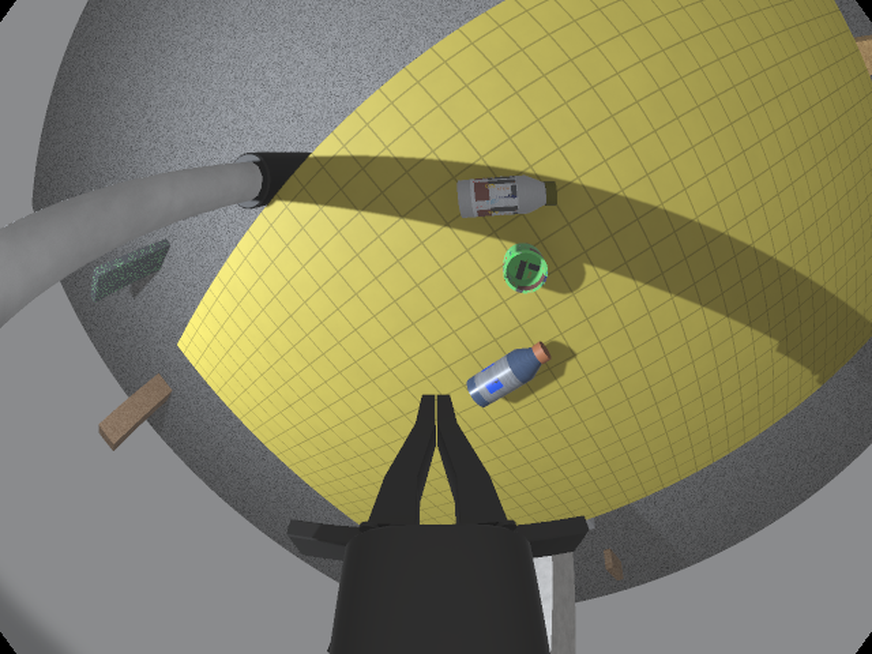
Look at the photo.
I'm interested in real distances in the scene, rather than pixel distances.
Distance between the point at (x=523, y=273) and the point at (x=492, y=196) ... 117 millimetres
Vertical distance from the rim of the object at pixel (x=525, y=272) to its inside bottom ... 40 millimetres
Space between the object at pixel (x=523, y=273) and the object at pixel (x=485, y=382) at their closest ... 82 millimetres
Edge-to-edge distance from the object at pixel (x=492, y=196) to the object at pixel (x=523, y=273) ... 40 millimetres
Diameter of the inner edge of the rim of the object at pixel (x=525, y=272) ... 47 millimetres
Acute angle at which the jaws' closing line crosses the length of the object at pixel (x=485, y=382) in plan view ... 42 degrees
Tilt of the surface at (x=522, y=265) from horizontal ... 0 degrees
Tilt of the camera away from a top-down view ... 28 degrees
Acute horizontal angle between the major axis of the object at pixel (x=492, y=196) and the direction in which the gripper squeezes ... 7 degrees
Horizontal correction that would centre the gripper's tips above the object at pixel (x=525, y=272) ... 60 millimetres
